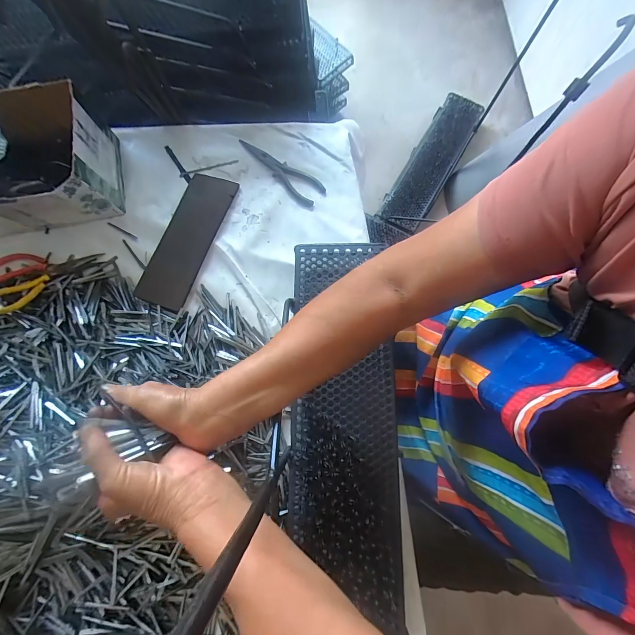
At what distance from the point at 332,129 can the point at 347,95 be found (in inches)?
31.12

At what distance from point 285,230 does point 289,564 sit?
48.1 cm

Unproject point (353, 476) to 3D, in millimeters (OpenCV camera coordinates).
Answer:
(46, 202, 411)

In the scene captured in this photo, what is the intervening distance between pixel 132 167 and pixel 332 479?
64.5cm

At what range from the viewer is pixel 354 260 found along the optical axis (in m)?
0.51

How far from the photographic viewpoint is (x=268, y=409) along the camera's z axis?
31.6 cm

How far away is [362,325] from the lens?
304 millimetres

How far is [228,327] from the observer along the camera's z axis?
1.757 ft

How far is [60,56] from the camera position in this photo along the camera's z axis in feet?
1.76

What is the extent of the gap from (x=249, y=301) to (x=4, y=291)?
40.4 centimetres

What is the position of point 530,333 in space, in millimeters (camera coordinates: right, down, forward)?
(161, 12, 246)

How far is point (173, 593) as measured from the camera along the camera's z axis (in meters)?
0.43

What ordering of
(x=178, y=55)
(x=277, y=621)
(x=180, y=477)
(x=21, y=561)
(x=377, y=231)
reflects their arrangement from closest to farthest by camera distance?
(x=277, y=621) < (x=180, y=477) < (x=21, y=561) < (x=178, y=55) < (x=377, y=231)

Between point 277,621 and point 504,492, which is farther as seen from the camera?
point 504,492

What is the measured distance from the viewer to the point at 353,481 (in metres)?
0.41

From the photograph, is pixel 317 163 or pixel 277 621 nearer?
pixel 277 621

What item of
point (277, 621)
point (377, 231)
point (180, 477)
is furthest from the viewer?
point (377, 231)

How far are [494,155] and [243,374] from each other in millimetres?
1168

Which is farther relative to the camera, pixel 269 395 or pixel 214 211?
pixel 214 211

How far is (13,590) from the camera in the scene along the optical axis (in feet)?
1.38

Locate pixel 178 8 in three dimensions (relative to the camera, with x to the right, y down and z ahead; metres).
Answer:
(-0.198, -0.440, 0.462)

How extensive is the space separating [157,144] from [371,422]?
24.92 inches

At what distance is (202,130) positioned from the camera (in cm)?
62.0
